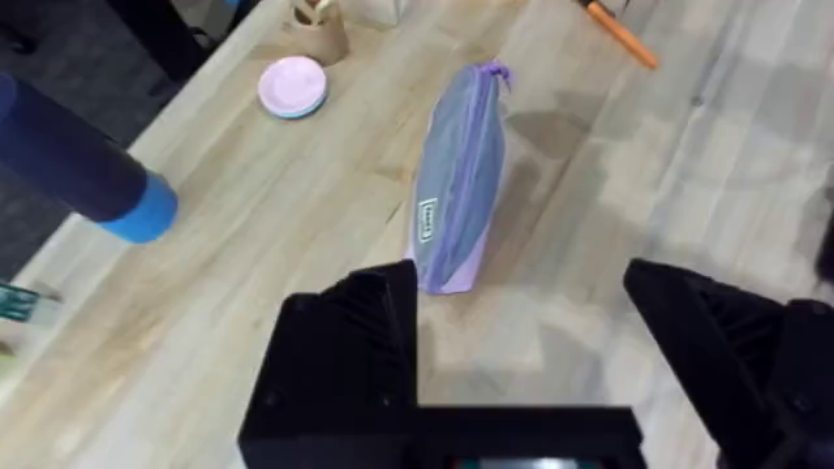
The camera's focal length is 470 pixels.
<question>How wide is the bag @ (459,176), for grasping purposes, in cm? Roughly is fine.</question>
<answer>The bag @ (459,176): about 8 centimeters.</answer>
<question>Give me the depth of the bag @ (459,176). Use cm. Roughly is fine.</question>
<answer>Around 42 centimeters.</answer>
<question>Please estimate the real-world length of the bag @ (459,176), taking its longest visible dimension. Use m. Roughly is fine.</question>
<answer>Around 0.22 meters long.</answer>
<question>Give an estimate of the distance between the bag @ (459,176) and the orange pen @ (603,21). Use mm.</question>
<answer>317 millimeters</answer>
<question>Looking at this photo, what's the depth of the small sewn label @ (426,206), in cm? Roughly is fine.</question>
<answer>About 43 centimeters from the camera.</answer>
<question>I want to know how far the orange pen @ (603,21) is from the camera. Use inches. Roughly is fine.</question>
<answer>It's roughly 22 inches from the lens.</answer>
